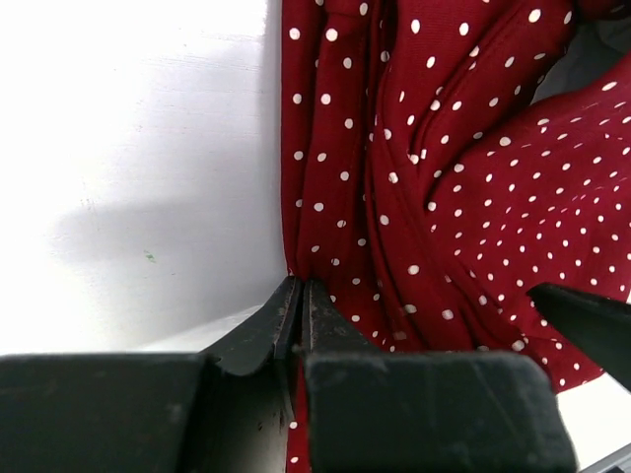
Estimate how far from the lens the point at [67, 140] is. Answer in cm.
9.7
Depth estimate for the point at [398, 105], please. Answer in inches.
4.4
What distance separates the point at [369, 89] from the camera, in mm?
113
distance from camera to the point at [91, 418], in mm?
31
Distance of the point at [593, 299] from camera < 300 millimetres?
yes
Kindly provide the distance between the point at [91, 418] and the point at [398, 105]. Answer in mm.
106
